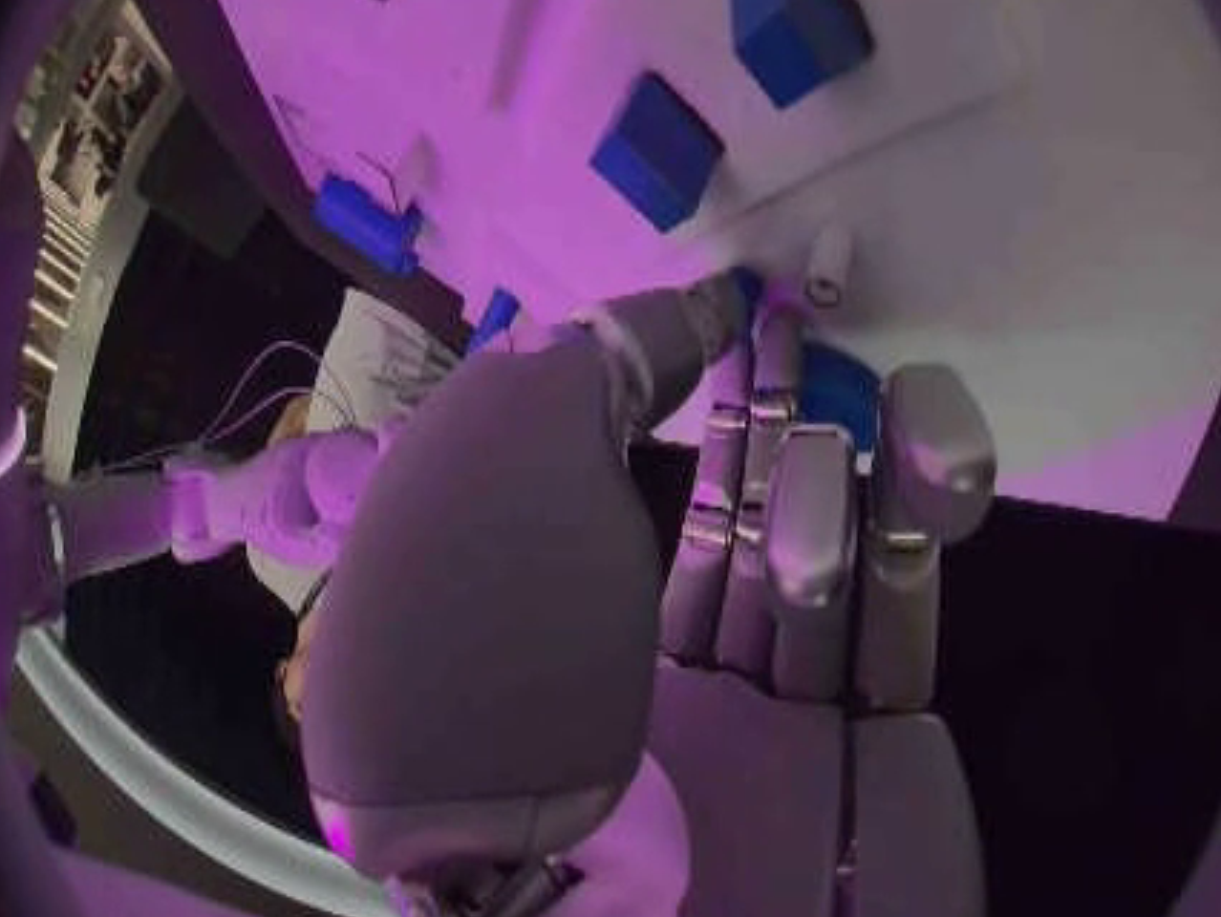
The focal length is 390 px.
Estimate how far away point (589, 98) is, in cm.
8.6
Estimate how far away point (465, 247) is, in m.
0.20
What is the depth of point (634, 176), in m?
0.07
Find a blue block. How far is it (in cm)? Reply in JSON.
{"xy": [657, 150], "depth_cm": 7.1}
